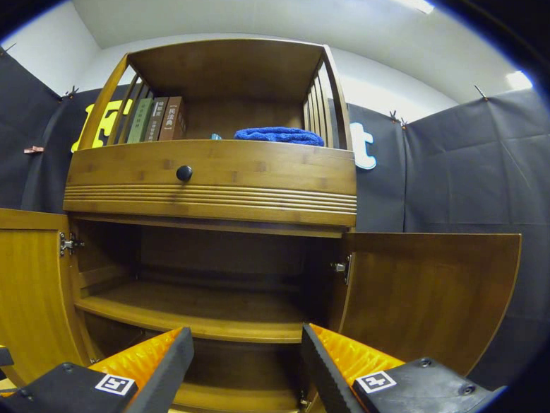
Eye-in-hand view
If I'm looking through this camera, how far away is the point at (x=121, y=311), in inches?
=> Approximately 14.2 in.
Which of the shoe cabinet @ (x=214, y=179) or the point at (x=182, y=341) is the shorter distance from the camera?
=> Going with the point at (x=182, y=341).
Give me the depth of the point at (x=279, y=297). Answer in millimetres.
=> Around 606 mm.
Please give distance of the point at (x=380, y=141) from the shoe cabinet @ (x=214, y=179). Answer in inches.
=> Roughly 43.2 in.
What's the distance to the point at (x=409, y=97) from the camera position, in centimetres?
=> About 127.5 cm from the camera.
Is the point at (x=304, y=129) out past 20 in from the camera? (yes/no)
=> yes
